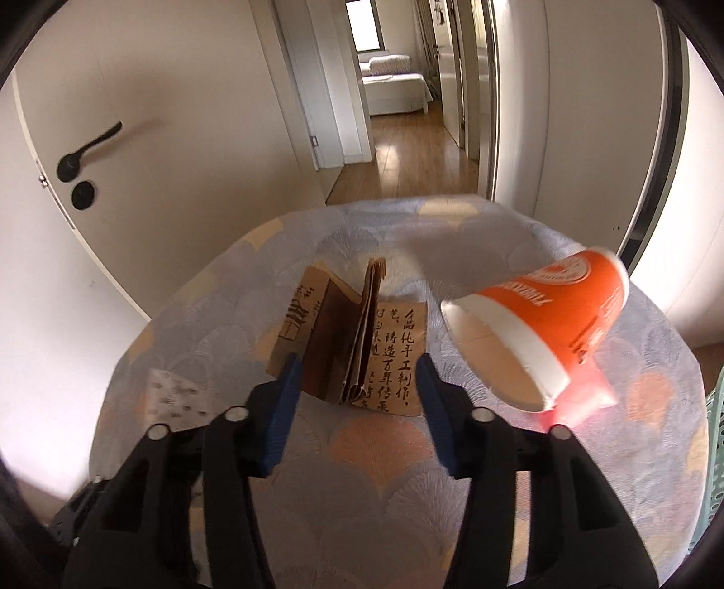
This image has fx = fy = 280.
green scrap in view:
N
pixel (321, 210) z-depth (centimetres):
28.2
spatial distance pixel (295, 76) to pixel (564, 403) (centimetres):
235.0
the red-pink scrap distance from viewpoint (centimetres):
11.0
